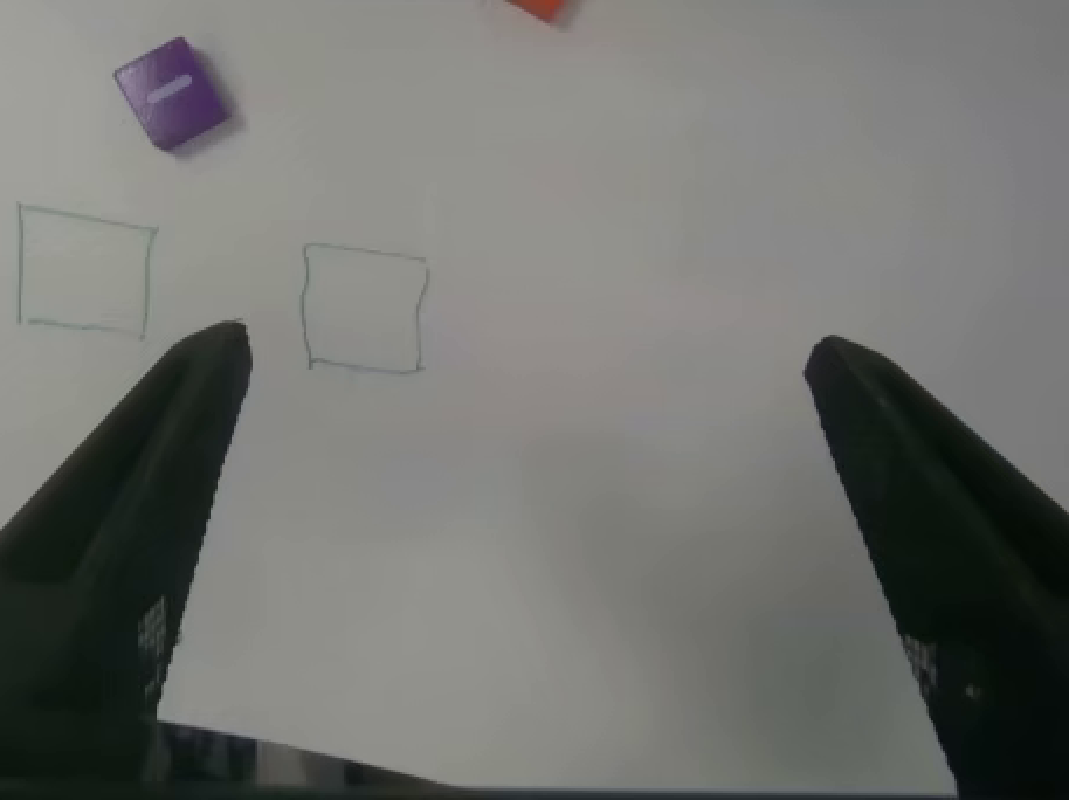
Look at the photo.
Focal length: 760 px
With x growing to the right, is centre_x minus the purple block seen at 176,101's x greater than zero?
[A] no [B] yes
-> B
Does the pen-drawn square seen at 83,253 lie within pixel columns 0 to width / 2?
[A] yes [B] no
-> A
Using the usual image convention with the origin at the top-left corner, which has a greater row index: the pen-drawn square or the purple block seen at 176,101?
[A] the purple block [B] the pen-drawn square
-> B
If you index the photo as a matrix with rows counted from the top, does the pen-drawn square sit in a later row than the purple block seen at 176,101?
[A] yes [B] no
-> A
